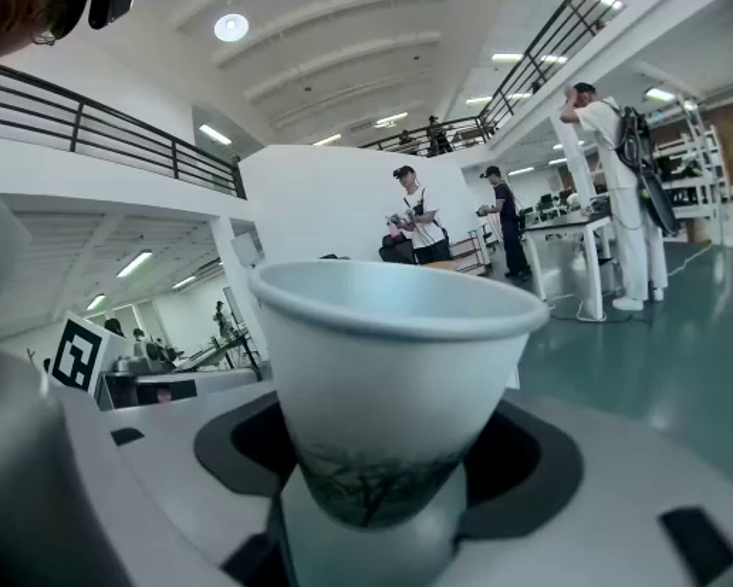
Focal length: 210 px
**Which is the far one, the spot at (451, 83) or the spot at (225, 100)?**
spot at (451, 83)

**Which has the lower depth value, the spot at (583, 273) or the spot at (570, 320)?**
spot at (570, 320)

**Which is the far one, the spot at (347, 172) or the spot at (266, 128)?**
spot at (266, 128)

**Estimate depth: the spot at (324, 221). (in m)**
3.51

